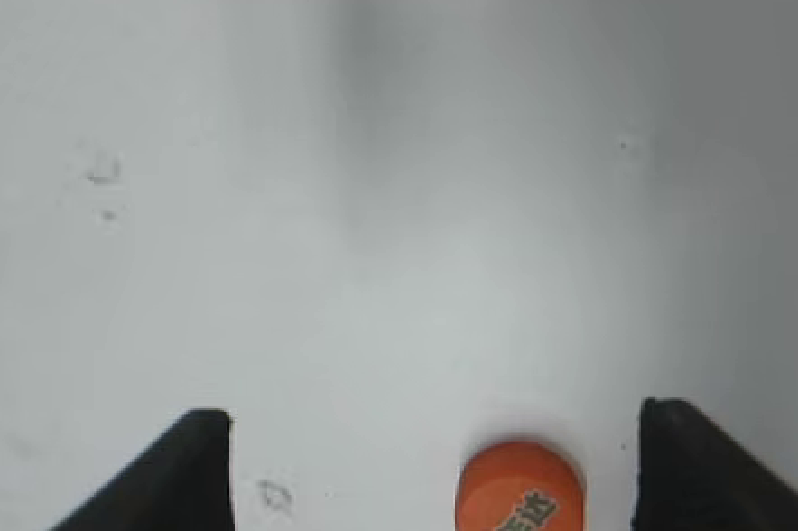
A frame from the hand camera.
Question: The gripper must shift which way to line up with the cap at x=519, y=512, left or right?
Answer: right

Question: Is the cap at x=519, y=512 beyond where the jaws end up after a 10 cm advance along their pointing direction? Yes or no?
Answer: No

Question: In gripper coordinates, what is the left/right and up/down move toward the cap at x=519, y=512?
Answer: 1.9 cm to the right, then 5.3 cm down

